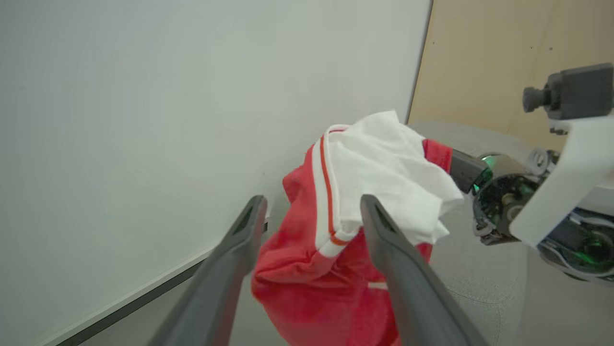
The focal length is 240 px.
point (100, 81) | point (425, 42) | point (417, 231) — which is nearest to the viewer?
point (417, 231)

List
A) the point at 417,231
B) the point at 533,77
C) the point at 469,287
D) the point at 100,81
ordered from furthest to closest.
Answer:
the point at 533,77, the point at 100,81, the point at 469,287, the point at 417,231

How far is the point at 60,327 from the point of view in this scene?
51.7 centimetres

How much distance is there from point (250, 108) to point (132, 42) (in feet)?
1.05

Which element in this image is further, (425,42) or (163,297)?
(425,42)

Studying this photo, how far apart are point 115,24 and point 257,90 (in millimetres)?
358

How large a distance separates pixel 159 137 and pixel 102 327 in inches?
21.18

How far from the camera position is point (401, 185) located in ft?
0.48

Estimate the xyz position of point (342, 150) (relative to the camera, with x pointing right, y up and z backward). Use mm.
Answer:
(23, 22, -159)

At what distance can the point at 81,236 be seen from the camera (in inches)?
19.72

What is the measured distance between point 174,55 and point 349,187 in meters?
0.58

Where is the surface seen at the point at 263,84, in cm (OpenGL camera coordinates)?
(-13.7, 30.5, -71.9)

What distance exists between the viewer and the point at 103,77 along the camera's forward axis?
0.44 meters

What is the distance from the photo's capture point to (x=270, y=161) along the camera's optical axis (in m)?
0.85

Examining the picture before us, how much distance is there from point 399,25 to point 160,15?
3.702 feet

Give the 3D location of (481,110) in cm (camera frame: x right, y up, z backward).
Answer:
(95.2, 40.1, -124.8)

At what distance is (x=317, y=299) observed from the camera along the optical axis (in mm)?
159

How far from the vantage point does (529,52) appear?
3.427 feet

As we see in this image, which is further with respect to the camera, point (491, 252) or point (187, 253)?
point (187, 253)

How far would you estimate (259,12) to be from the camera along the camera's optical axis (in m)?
0.63

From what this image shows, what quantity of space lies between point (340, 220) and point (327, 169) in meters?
0.04

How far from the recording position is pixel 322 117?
3.190ft

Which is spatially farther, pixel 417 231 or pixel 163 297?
pixel 163 297
